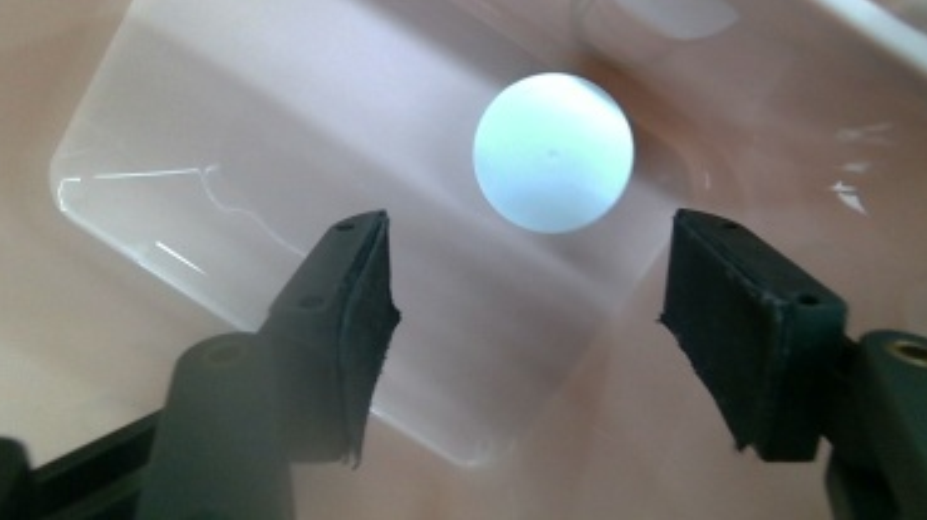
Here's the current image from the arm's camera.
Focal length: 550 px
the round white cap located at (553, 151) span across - 40 millimetres.
